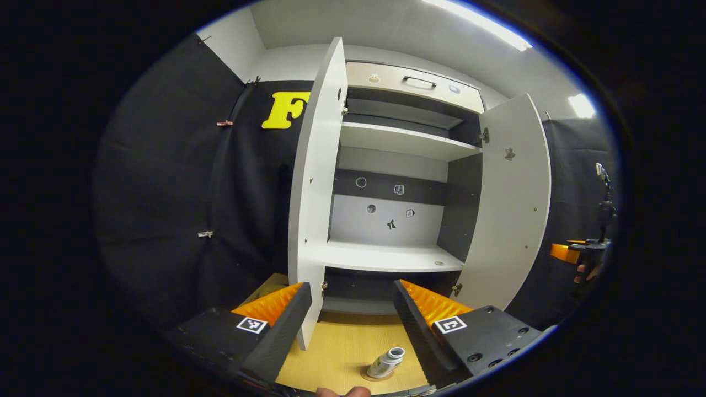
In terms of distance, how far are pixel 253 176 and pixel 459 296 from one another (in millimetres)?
1155

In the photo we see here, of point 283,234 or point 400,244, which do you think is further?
point 283,234

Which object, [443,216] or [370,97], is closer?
[370,97]

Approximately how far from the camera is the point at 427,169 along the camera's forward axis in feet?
2.457

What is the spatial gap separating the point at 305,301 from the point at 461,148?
2.131 ft

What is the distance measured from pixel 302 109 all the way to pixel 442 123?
0.785m

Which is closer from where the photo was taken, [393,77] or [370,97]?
[393,77]

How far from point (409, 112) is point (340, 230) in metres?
0.650

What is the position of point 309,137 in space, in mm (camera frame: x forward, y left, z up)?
(216, 56, 96)

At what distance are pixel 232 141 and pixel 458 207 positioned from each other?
1246mm

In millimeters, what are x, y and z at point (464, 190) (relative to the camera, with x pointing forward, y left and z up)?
(590, -440, 48)

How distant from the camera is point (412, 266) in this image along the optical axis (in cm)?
50.8

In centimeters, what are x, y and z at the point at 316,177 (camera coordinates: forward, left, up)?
(28.5, 5.8, 4.5)

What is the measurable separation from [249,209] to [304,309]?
946 millimetres

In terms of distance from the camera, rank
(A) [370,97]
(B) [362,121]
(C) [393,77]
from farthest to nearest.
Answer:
1. (B) [362,121]
2. (A) [370,97]
3. (C) [393,77]

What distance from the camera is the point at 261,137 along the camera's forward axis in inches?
35.03

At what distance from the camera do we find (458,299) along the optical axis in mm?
437

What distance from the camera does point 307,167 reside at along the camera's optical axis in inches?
9.10

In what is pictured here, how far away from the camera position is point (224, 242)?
2.693ft

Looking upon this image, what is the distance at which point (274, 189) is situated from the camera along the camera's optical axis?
91.6 cm

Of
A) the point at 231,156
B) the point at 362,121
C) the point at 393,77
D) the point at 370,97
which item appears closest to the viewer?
the point at 393,77

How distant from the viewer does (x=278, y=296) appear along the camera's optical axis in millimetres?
110

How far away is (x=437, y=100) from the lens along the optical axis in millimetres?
448
